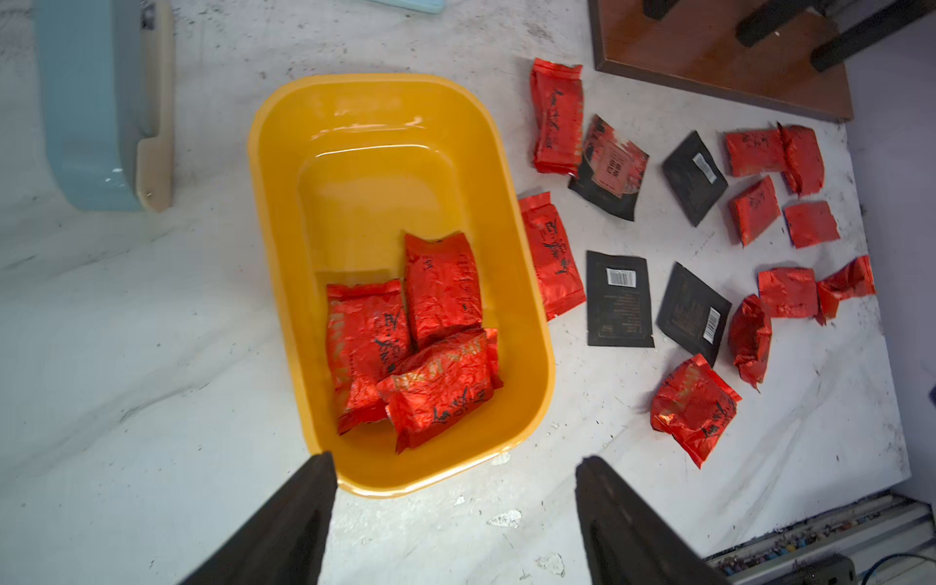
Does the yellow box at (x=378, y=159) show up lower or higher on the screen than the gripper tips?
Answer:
higher
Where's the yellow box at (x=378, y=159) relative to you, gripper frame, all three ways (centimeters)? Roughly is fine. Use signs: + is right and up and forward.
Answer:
-7, +5, +23
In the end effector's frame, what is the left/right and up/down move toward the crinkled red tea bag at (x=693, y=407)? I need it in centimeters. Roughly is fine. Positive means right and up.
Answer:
+22, -15
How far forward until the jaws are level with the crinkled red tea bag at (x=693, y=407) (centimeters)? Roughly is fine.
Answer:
17
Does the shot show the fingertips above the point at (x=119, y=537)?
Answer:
yes
